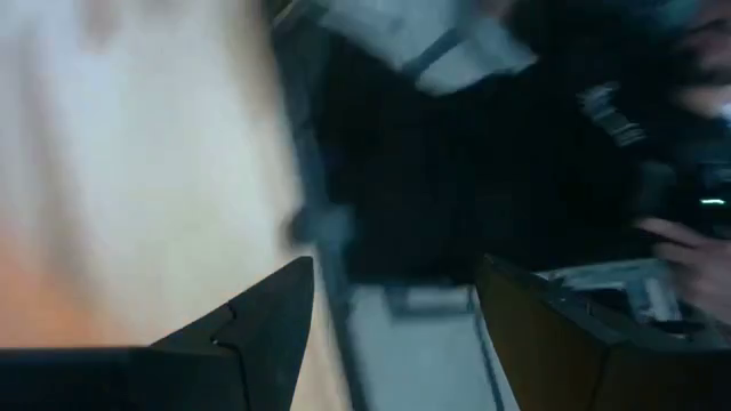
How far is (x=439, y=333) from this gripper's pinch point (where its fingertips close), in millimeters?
258

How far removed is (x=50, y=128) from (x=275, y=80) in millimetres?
144

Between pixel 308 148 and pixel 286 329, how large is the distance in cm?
22.2

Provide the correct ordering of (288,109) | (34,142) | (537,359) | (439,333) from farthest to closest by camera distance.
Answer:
1. (439,333)
2. (288,109)
3. (34,142)
4. (537,359)

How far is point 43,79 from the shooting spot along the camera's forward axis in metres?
0.179

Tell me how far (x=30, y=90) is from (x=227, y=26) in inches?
5.04

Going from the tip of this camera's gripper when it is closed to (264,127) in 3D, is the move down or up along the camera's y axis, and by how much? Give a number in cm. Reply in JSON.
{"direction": "up", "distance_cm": 7.7}

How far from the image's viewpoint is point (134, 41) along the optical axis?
0.699 feet

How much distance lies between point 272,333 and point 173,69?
0.710 feet

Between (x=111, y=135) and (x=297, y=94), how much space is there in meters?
0.134

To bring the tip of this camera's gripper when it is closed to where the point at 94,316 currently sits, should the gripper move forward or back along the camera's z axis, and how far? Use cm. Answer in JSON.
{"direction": "forward", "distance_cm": 6.1}

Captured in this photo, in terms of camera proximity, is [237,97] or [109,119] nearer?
[109,119]

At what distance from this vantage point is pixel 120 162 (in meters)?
0.193

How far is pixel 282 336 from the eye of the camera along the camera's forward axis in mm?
75

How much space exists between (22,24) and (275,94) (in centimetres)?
13.9

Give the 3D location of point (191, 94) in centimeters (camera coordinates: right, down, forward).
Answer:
(-11.1, -7.2, 23.0)

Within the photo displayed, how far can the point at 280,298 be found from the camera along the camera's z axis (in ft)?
0.248

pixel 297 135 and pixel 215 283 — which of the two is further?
pixel 297 135

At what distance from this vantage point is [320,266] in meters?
0.267

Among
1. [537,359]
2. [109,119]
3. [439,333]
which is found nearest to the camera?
[537,359]

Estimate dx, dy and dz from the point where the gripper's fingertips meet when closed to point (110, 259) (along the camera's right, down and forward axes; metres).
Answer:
(-0.137, 0.006, 0.071)

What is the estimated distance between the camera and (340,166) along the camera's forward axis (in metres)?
0.303

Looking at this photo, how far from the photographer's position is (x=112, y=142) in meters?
0.193

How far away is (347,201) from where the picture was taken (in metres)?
0.298

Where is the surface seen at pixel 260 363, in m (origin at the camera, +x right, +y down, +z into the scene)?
(-0.019, 0.027, 0.065)

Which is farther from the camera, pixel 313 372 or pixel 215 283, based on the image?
pixel 313 372

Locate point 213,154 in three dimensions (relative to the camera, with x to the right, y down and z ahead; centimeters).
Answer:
(-9.7, -3.4, 23.1)
